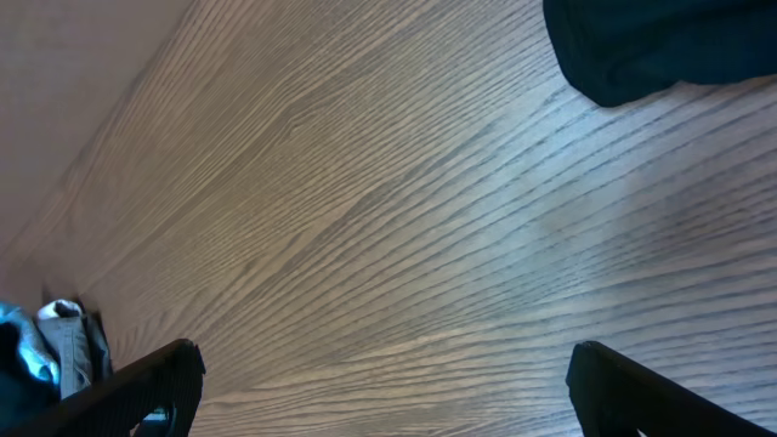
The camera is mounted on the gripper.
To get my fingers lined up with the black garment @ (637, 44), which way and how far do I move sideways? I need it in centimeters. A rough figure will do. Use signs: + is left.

-12

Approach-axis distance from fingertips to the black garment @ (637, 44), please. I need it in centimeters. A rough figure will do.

13

